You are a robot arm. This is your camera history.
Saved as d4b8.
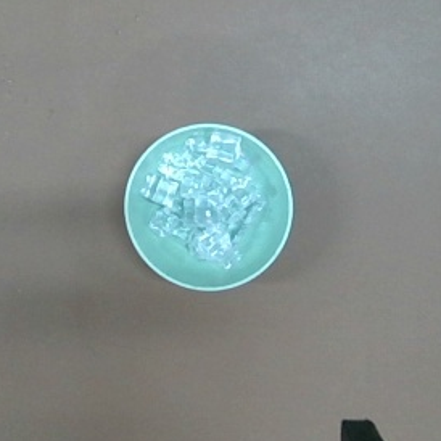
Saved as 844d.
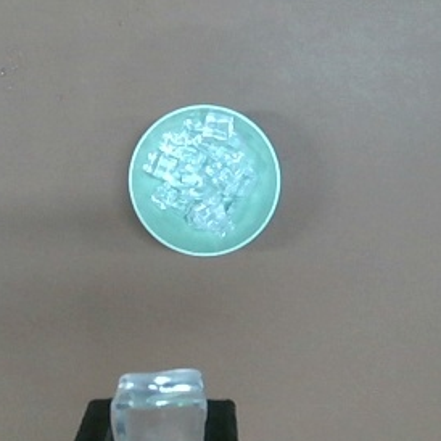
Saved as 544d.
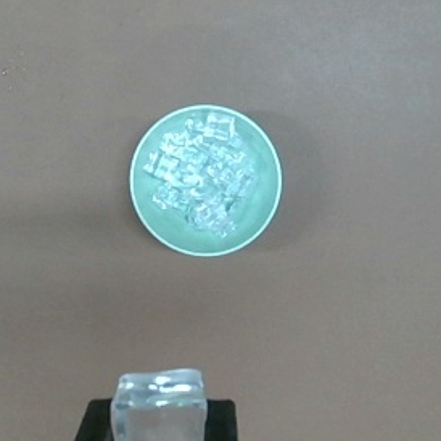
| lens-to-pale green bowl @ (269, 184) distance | 0.558 metres |
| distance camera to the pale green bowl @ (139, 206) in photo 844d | 0.563 metres |
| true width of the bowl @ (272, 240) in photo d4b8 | 0.136 metres |
